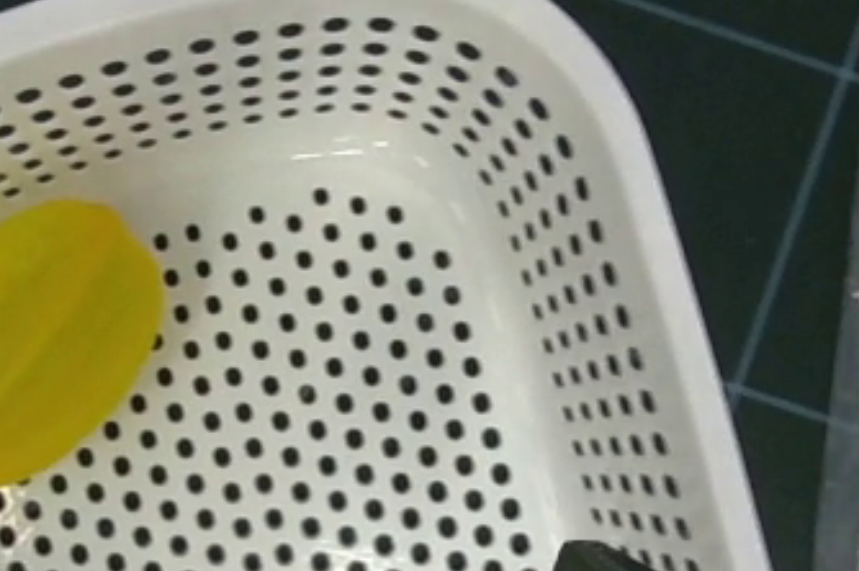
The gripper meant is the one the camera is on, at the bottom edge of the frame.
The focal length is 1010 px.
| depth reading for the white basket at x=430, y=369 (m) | 0.322 |
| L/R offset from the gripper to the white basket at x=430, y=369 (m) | right by 0.052 |
